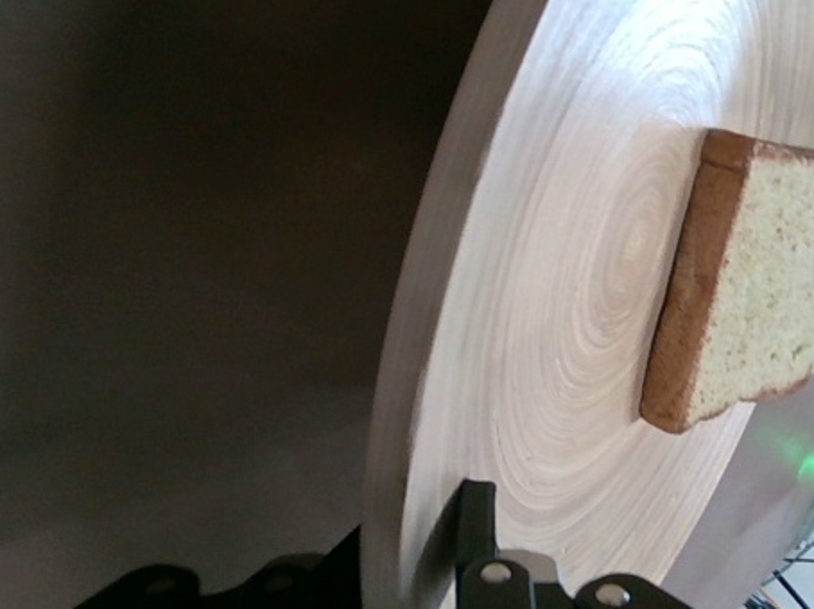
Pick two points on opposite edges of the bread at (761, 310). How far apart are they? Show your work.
True span ~ 10.1 cm
Endpoints: (738, 402), (804, 149)
Span in the image = sqrt((804 - 738)**2 + (402 - 149)**2) = 261 px
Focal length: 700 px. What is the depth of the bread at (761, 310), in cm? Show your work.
Depth = focal length * true span / span in the image = 700 * 10.1 / 261 = 27.1 cm
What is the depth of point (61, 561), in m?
0.156
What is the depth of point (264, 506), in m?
0.195
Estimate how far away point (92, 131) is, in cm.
12.1
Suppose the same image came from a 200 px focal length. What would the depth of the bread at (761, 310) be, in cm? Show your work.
Depth = focal length * true span / span in the image = 200 * 10.1 / 261 = 7.7 cm
